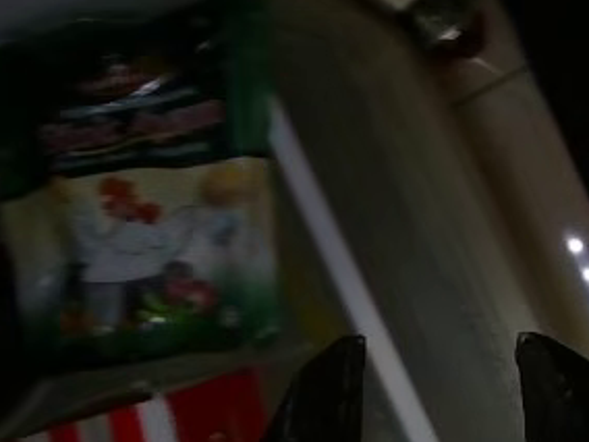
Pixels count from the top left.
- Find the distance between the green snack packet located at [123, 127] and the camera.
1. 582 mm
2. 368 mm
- 2
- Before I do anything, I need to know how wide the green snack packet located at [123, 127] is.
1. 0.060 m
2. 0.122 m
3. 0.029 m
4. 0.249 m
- 2
